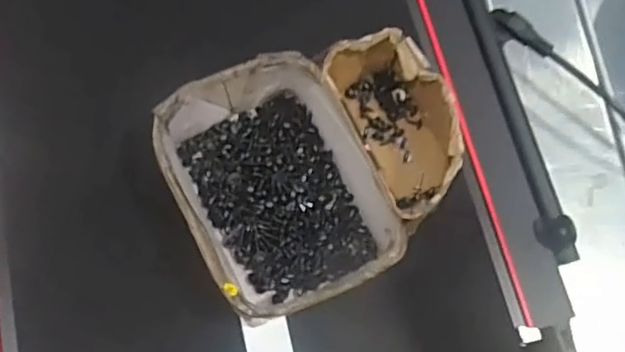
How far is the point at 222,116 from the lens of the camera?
19.79 inches

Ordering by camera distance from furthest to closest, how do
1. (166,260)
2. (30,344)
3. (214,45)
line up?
(214,45) > (166,260) > (30,344)

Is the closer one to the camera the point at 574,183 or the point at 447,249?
the point at 447,249

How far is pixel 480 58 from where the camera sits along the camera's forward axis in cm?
54.7

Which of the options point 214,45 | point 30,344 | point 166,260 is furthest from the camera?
point 214,45

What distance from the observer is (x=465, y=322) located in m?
0.486

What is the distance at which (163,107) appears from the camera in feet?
1.443

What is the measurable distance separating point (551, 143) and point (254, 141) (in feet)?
1.030

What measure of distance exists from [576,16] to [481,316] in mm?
361

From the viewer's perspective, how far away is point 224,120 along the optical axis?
1.653ft

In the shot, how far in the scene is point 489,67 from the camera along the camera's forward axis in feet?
1.794

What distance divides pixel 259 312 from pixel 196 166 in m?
0.155

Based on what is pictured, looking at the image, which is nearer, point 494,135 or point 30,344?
point 30,344

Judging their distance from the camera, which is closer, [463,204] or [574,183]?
[463,204]

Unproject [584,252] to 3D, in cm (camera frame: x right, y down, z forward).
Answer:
(26.4, 7.5, 58.8)

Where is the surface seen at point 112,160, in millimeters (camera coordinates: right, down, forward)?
(-173, -13, 500)

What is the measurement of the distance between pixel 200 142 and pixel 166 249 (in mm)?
101

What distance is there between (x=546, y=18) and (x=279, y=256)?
1.329 feet

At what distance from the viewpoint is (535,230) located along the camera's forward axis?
50.0cm

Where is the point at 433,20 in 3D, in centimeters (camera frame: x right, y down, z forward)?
(11.1, -14.4, 55.3)

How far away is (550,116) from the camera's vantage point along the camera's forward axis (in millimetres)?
623

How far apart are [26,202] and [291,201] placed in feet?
0.724

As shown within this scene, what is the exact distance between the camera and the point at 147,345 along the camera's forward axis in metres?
0.498
